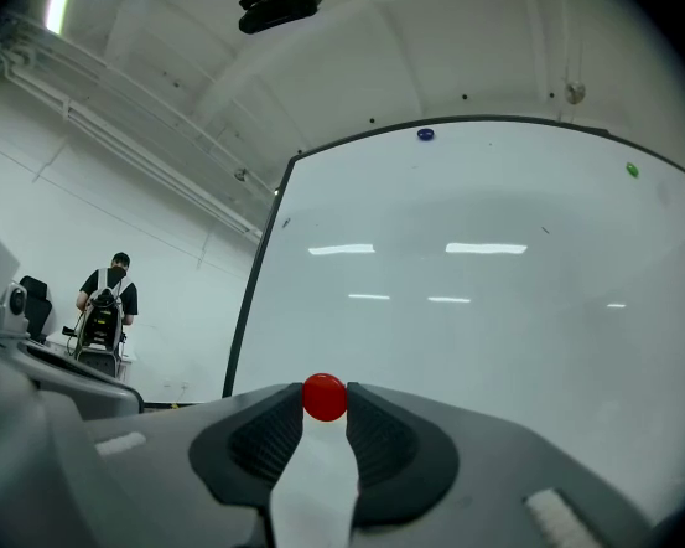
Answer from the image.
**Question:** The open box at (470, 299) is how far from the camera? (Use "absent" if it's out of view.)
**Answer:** absent

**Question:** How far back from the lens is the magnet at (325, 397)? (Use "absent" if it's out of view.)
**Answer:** Its depth is about 4 inches.

